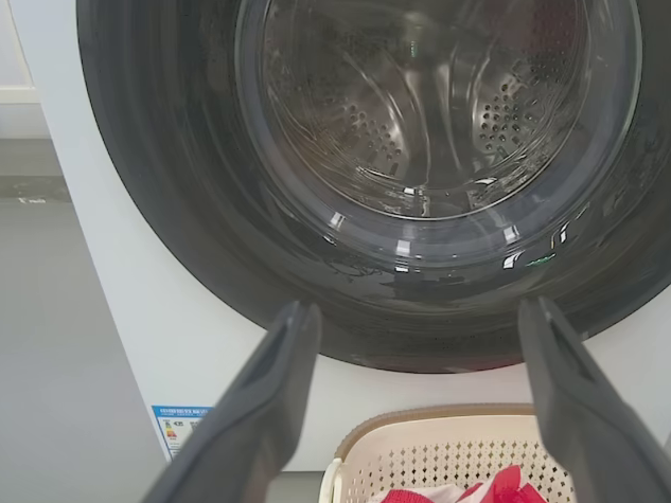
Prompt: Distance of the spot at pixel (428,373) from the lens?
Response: Approximately 0.491 metres.

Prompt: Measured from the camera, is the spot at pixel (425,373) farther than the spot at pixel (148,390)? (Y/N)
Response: N.

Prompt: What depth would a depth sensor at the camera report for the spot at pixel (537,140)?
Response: Approximately 0.426 metres.

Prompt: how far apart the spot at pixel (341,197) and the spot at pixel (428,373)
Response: Approximately 0.185 metres.

